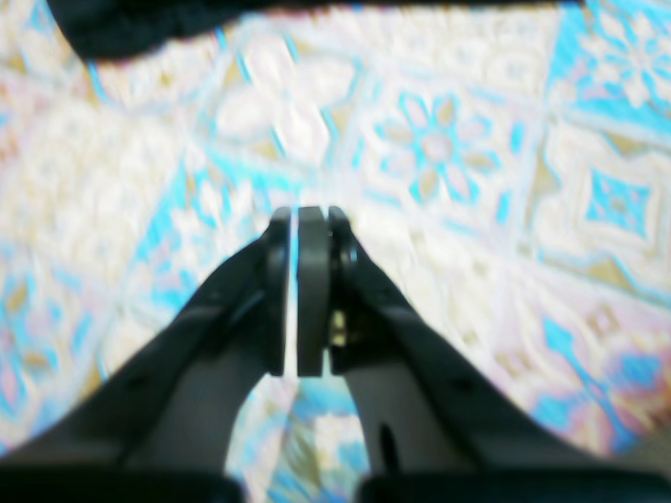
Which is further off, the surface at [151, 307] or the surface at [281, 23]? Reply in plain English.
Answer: I'd go with the surface at [281, 23].
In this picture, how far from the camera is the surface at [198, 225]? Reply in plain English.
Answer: Its depth is about 203 mm.
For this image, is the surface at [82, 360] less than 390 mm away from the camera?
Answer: yes
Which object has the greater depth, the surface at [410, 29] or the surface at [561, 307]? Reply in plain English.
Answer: The surface at [410, 29] sits farther back.
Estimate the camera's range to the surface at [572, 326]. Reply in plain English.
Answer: It's 182 mm away.
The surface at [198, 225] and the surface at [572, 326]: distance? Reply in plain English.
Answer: Just about 184 mm.
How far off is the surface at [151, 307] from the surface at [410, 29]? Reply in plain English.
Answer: Estimated: 212 mm.
